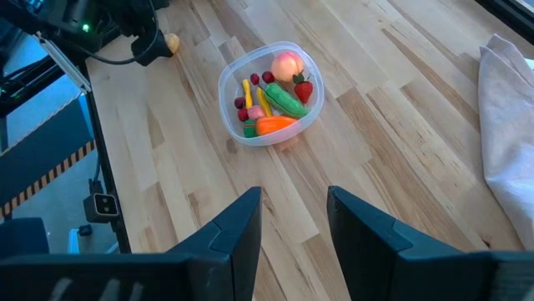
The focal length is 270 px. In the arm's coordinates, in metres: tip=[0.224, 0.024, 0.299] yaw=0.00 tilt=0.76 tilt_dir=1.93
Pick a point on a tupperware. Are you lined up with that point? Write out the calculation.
Tupperware: at (271, 92)
Going straight down, the gripper lands at: (349, 235)
Offset right in the image ≈ -0.104 m
Offset up in the image ≈ 0.228 m
Image right, in the arm's axes = (cos(yaw), sin(yaw)) = (cos(0.00), sin(0.00)) = (1.000, 0.000)
Image up, in the arm's axes = (-sin(yaw), cos(yaw)) = (0.000, 1.000)
Move = offset right × image right + offset up × image up = -0.104 × (1.000, 0.000) + 0.228 × (0.000, 1.000) = (-0.104, 0.228) m
Goal = tip + move = (0.224, 0.024) + (-0.104, 0.228) = (0.120, 0.252) m
Distance to move = √((-0.104)² + 0.228²) = 0.251 m
Lined up (within 0.02 m)? 0.251 ≥ 0.02, so no
